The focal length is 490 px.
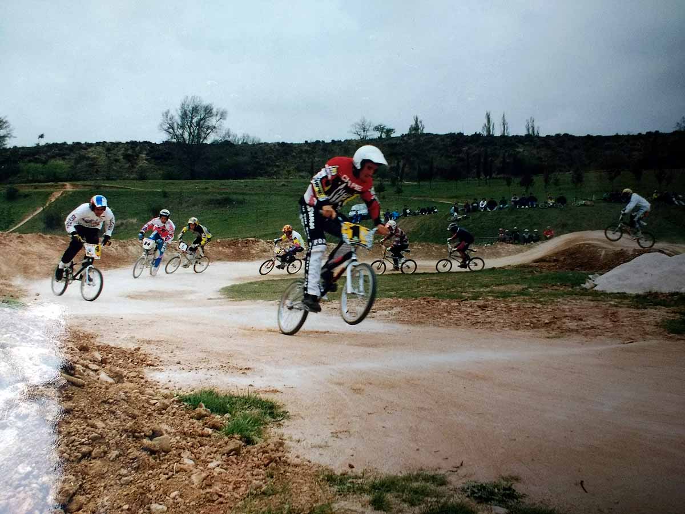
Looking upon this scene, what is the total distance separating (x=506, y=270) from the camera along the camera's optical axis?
23.1m

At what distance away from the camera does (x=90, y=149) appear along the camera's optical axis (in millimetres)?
48031

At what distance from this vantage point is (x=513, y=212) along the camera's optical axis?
39.4m

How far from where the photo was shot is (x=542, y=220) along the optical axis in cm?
3731

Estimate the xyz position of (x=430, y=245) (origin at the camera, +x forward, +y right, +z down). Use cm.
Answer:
(3719, 660, -84)

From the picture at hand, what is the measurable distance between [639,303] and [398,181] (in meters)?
40.1

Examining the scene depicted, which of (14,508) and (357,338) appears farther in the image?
(357,338)

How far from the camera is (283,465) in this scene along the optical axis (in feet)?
13.7

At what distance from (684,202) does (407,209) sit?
71.6 feet

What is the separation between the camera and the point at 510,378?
22.0 feet

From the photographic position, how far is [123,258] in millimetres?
30188

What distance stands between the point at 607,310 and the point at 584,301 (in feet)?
4.69

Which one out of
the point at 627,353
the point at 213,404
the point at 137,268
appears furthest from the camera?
the point at 137,268

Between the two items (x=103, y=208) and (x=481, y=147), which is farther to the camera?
(x=481, y=147)

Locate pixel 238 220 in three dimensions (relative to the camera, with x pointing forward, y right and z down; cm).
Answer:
(4594, -969, -337)

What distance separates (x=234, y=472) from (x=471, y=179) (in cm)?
6192

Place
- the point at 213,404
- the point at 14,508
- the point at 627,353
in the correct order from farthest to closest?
1. the point at 627,353
2. the point at 213,404
3. the point at 14,508

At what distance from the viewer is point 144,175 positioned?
47.2m

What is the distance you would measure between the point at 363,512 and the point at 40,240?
2844 centimetres

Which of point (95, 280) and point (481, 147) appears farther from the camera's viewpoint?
point (481, 147)

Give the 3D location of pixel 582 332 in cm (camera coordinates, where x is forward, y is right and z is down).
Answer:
(1065, 517, 162)

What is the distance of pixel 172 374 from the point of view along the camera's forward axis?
20.0 ft

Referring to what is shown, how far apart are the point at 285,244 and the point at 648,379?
75.4ft
